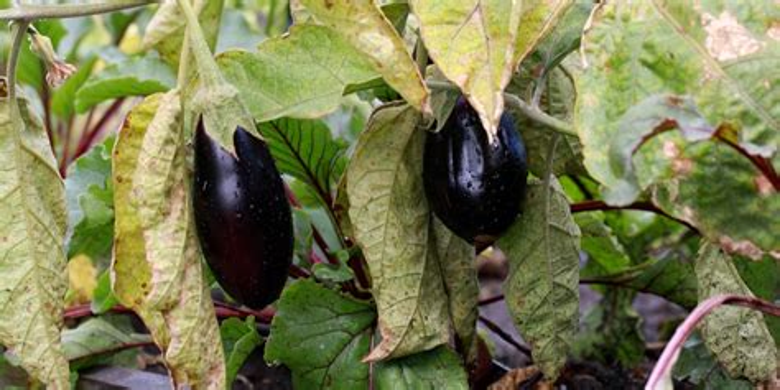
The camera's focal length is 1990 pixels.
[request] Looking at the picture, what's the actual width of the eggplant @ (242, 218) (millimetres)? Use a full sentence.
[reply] The eggplant @ (242, 218) is roughly 67 mm across.
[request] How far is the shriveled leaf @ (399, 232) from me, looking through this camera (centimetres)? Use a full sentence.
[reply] In camera coordinates, the shriveled leaf @ (399, 232) has a depth of 148.8 cm.
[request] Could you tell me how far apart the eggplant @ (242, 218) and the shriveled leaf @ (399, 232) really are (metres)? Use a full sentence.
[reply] The 3D distance between the eggplant @ (242, 218) and the shriveled leaf @ (399, 232) comes to 0.135 m.
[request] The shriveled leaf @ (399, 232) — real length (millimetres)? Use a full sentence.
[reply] The longest visible dimension of the shriveled leaf @ (399, 232) is 184 mm.
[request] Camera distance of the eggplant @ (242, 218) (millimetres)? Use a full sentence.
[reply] The eggplant @ (242, 218) has a depth from the camera of 1412 mm.
